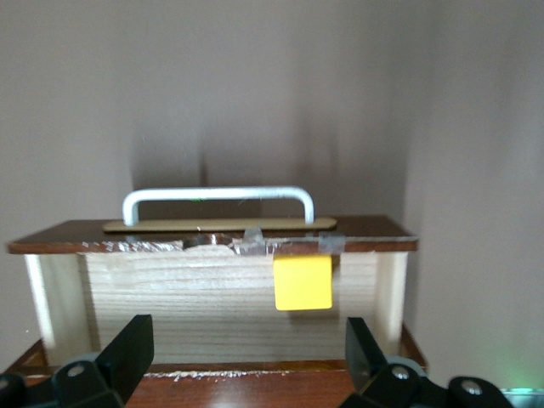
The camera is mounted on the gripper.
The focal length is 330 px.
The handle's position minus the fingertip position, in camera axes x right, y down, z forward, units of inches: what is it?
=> (0.4, -2.8, 4.6)
